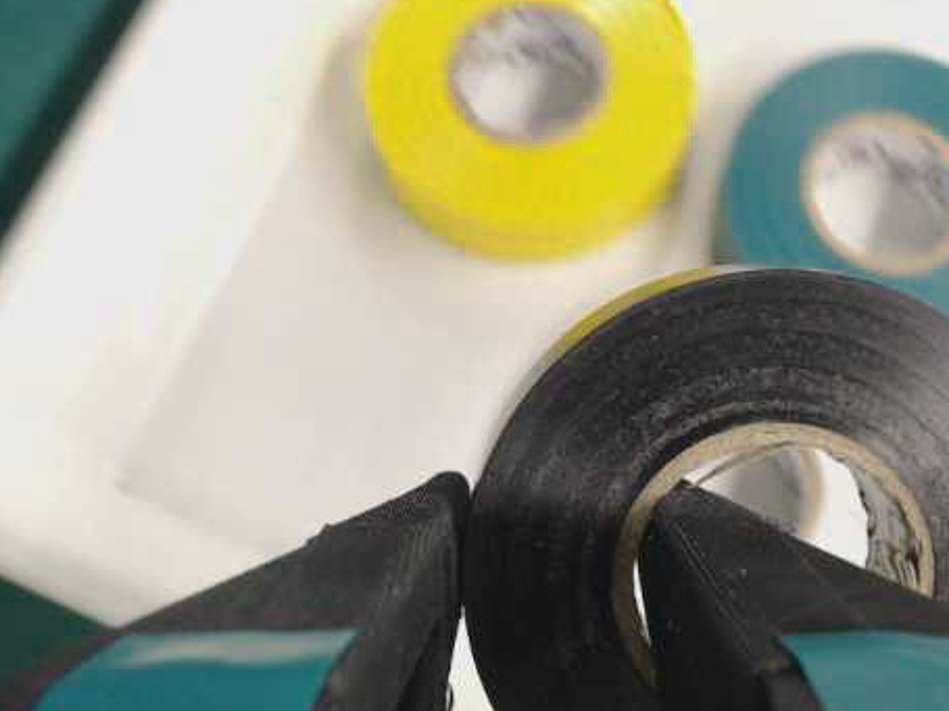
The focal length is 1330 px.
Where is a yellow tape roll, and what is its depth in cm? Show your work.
Pixel: (528, 92)
Opposite edges: (370, 113), (689, 113)
Size in the image = 689 - 370 = 319 px
Actual size ≈ 7.0 cm
Distance from the camera = focal length · actual size / size in the image = 1330 · 7.0 / 319 = 29.2 cm
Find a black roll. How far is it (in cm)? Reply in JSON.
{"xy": [839, 355], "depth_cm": 14.0}
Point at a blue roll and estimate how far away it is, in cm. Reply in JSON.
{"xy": [881, 167], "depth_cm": 30.5}
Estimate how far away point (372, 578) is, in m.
0.116
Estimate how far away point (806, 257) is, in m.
0.281
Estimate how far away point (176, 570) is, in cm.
25.7
